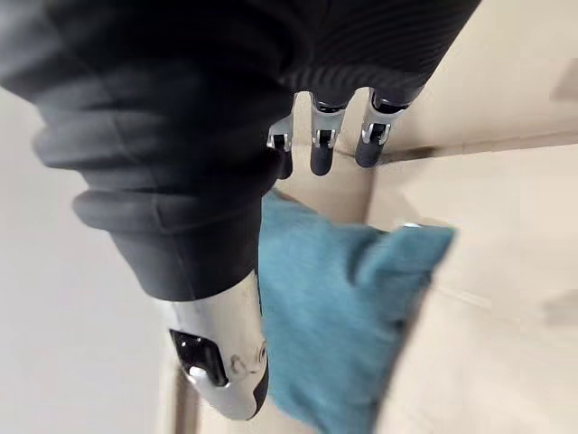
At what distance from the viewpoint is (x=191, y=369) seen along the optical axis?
0.08 m

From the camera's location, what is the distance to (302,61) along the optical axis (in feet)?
0.20

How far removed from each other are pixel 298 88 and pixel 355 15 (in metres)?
0.02

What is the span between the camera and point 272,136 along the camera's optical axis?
0.15 m

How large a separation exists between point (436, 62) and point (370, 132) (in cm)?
7.6

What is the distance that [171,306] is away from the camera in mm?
69

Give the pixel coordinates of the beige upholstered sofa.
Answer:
(493, 272)

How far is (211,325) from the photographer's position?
0.238 ft

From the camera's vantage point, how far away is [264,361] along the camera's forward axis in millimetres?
90

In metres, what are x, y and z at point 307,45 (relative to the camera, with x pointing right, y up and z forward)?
(0.006, 0.039, 0.059)

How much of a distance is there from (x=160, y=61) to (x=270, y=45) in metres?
0.02

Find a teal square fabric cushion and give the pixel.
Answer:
[348, 308]

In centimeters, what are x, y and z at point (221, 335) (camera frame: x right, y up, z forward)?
(-1.7, -3.0, 7.5)

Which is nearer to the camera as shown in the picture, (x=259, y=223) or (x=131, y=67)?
(x=131, y=67)

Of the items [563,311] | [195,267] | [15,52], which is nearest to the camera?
[15,52]

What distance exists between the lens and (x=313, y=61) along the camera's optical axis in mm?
70

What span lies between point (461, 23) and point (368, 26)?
3.0cm

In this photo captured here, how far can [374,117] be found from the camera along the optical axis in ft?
0.49

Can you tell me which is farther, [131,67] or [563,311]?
[563,311]
